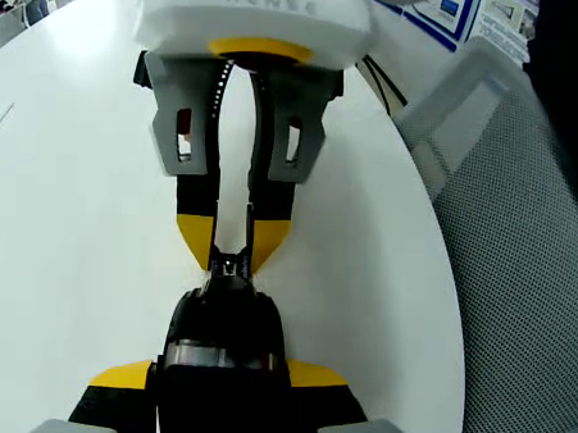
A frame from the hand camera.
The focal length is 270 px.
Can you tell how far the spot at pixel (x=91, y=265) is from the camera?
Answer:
~15.1 centimetres
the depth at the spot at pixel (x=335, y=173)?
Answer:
~24.6 centimetres
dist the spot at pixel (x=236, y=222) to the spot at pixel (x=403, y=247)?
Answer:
~14.2 centimetres
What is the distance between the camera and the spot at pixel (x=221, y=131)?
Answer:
~24.8 centimetres
